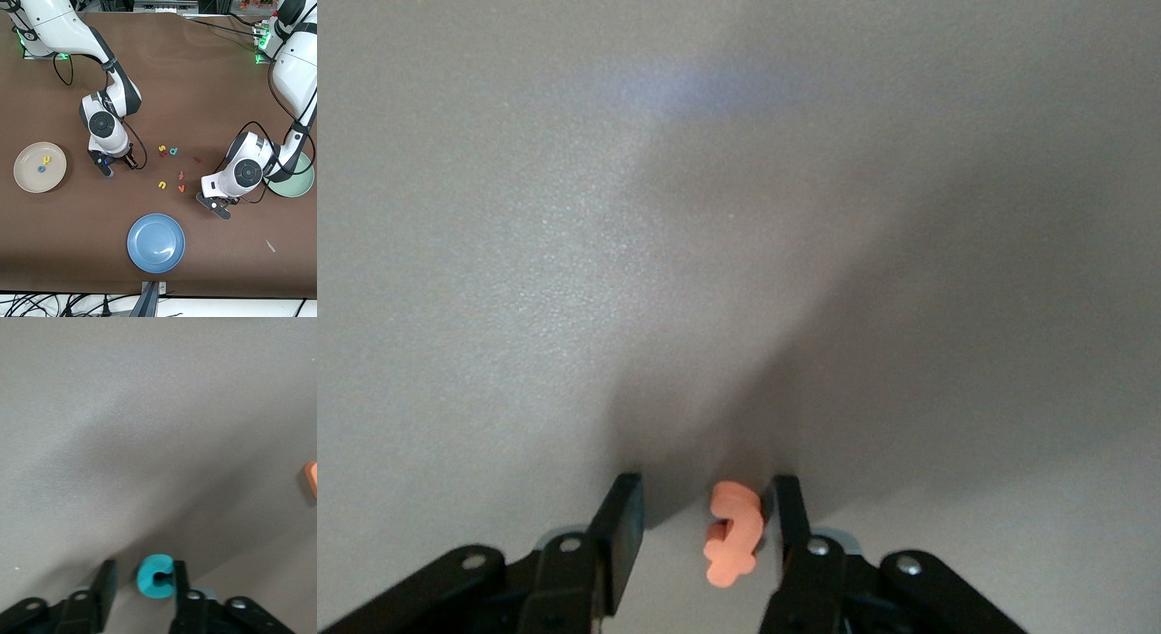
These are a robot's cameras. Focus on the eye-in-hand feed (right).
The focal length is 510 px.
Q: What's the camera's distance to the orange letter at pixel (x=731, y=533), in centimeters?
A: around 15.0 cm
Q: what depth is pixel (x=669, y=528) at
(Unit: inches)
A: around 6.3 in
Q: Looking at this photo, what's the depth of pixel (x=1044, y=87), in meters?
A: around 0.130 m
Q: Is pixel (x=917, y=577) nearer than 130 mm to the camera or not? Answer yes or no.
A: yes
